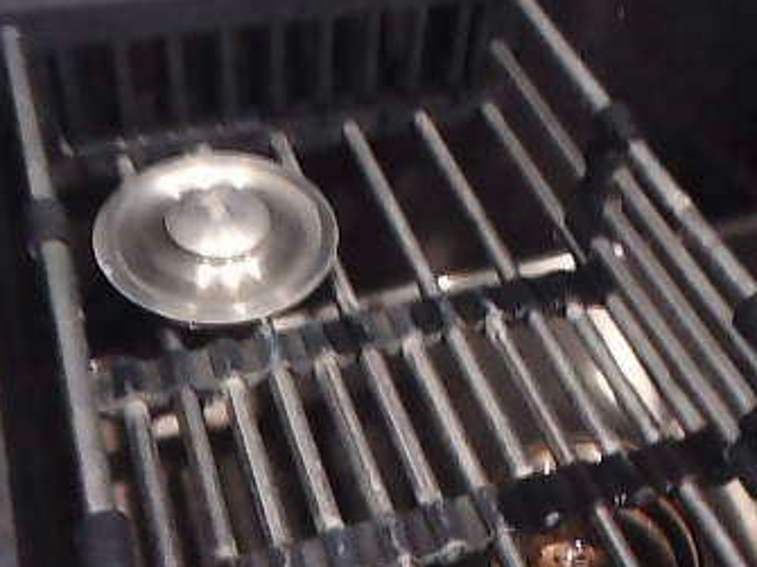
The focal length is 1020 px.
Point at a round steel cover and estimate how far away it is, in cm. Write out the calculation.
Position in the image: (209, 238)
Edges: (93, 238), (335, 238)
Size in the image = 335 - 93 = 242 px
Physical size ≈ 8.6 cm
Depth = focal length × physical size / size in the image = 1020 × 8.6 / 242 = 36.2 cm
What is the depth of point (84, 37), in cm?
37.0
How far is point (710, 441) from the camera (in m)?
0.333
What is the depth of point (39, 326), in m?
0.295
